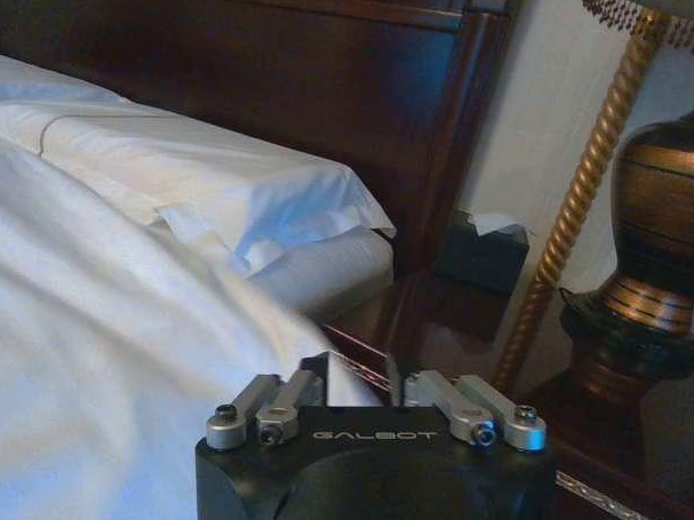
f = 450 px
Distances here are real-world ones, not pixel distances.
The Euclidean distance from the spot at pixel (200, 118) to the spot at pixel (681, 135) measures 1039 mm.
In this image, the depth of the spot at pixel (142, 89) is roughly 1259 mm.
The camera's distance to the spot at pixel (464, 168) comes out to 872 mm.
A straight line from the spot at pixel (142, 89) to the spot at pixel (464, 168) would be 949 mm long.
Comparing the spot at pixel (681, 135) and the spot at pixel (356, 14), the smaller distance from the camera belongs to the spot at pixel (681, 135).
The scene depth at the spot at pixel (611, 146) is 750 mm.
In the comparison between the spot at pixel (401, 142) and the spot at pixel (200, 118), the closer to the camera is the spot at pixel (401, 142).
